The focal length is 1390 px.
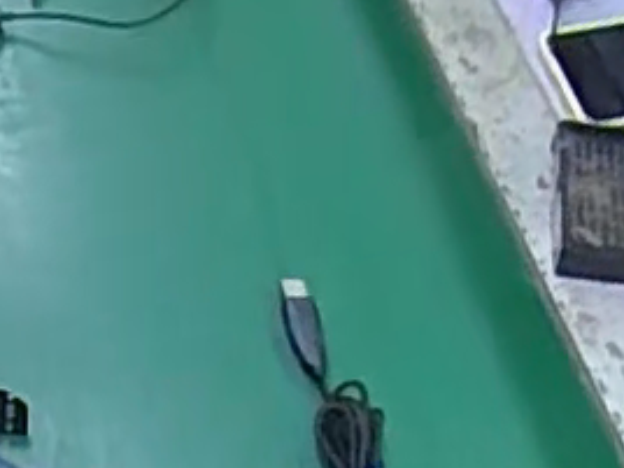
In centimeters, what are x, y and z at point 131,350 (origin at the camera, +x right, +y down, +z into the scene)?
(-9.1, 5.9, 70.1)

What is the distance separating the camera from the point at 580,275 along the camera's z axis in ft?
2.274

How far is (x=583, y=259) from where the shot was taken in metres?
0.695

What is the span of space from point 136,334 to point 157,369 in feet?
0.074

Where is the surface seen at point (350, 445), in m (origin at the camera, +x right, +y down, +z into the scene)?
(0.017, 0.094, 0.613)

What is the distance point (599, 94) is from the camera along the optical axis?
0.764m

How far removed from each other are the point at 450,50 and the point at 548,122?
0.075 m

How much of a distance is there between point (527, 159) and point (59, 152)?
24.7 centimetres

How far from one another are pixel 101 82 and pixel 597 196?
10.83 inches

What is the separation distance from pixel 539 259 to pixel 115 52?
264 mm

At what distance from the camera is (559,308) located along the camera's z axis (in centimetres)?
68.7

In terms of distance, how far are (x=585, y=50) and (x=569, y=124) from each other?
0.200ft

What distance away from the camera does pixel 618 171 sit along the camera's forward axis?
0.729 metres

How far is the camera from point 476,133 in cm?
75.3

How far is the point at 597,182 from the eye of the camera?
72.0cm

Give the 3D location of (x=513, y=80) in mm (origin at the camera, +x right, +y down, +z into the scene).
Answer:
(111, -84, 774)

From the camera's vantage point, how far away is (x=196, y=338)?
0.692 m

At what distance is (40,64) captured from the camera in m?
0.764
